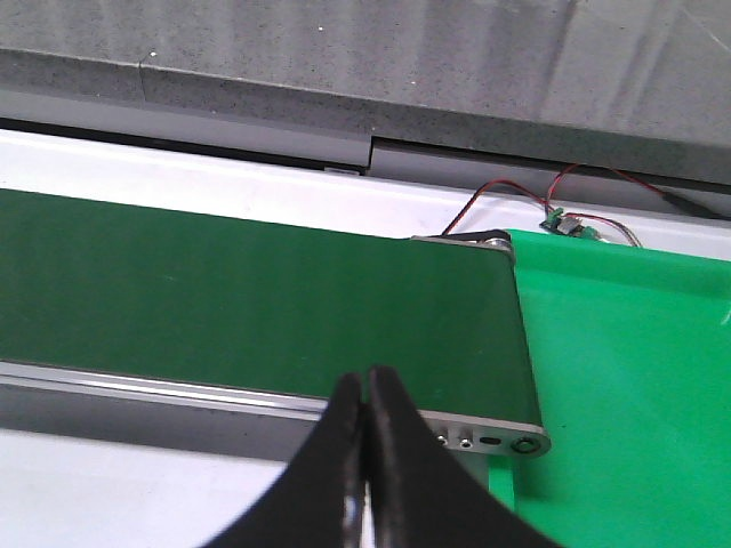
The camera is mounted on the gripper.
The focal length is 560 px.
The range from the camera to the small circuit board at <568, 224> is 53.1 cm.
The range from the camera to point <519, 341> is 34.8 cm.
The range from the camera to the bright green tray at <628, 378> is 41.4 cm.
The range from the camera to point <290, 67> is 54.4 cm.
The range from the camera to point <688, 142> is 51.5 cm.
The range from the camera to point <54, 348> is 31.1 cm.
